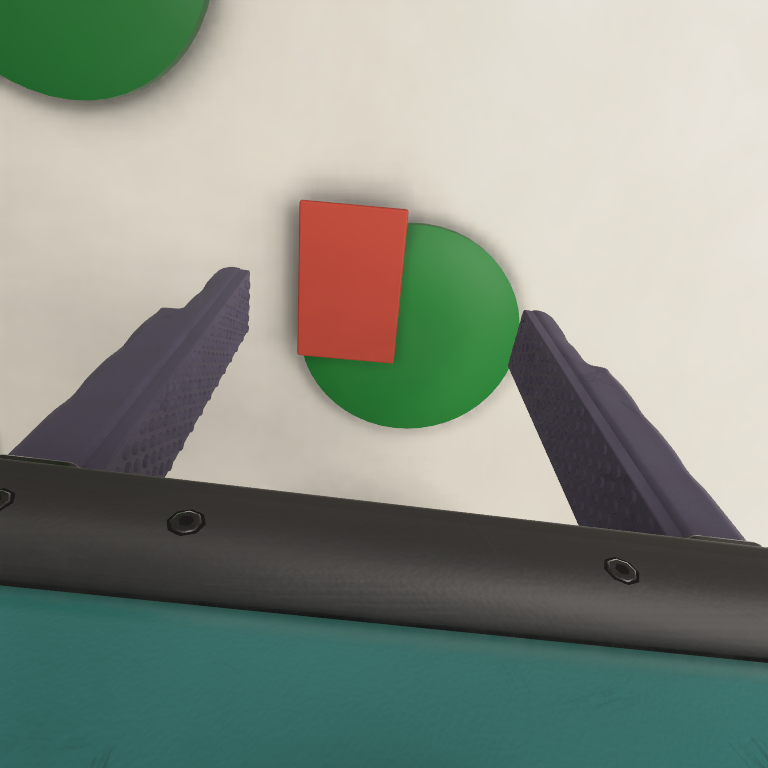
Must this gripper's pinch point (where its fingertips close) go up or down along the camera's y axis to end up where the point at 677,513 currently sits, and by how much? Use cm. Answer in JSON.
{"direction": "down", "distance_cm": 4.9}

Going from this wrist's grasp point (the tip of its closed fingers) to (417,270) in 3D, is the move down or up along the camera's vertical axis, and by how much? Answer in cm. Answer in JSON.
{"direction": "up", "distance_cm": 2.8}

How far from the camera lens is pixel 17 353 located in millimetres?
291

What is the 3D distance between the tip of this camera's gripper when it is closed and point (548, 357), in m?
0.06

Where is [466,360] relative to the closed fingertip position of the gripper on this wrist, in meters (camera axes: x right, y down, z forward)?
(0.041, 0.012, 0.070)

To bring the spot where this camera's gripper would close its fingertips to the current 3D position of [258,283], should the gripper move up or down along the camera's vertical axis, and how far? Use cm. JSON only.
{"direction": "up", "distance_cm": 2.6}

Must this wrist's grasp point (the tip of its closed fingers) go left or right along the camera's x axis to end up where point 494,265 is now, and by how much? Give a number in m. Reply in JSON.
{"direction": "right", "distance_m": 0.052}

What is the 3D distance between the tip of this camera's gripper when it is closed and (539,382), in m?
0.06

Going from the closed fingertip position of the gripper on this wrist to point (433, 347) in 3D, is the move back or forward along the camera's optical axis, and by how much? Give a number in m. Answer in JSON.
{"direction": "forward", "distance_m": 0.066}

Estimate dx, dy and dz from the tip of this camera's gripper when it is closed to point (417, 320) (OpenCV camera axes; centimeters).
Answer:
(1.6, -0.7, 5.9)

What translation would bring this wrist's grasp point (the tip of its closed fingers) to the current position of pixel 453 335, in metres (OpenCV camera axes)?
(0.034, 0.000, 0.063)

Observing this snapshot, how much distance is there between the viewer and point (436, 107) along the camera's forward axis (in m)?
0.23

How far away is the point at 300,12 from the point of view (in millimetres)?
220

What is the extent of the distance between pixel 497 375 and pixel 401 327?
5.8cm

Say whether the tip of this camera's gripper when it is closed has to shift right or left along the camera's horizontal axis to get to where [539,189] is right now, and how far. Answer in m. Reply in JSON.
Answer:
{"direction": "right", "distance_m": 0.071}

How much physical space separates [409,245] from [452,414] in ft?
0.31

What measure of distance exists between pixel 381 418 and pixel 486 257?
0.328ft

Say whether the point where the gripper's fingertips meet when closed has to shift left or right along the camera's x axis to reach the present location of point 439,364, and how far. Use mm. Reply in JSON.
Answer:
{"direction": "right", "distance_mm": 28}

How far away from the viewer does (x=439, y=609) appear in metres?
0.07

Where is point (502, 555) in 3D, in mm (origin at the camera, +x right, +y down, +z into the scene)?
(16, 23, 74)
